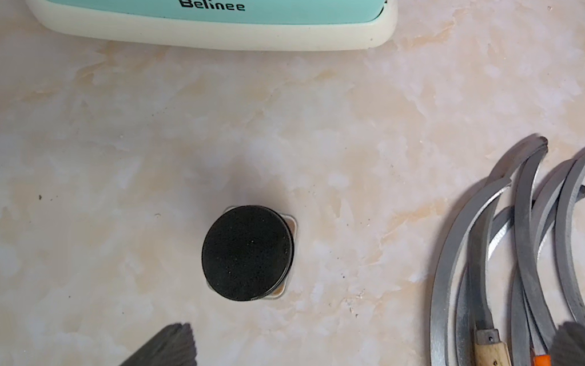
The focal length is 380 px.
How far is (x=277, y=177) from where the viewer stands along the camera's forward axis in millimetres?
307

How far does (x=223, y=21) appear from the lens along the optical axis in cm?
28.4

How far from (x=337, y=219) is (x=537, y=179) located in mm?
178

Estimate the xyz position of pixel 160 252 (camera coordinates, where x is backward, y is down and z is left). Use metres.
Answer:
(-0.300, 0.043, 0.087)

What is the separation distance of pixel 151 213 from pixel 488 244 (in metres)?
0.255

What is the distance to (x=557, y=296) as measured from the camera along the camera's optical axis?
290 millimetres

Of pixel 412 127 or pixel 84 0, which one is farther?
pixel 412 127

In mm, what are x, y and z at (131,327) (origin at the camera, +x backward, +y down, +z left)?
(-294, 86, 101)

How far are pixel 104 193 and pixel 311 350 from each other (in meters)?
0.179

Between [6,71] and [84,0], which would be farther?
[6,71]

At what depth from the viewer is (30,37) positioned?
0.325m

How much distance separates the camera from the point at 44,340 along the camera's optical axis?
29.4cm

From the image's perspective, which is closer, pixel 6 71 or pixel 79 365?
pixel 79 365

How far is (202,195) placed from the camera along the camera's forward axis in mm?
306

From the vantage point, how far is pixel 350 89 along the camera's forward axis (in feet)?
1.040

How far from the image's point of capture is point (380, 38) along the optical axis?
0.983 ft

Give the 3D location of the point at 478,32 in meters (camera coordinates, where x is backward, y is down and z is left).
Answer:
(-0.324, -0.133, -0.175)

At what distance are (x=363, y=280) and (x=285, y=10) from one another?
0.194 metres

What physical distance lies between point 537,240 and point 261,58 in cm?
26.9

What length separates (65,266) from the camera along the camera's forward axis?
0.300 metres

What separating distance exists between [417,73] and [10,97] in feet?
1.019
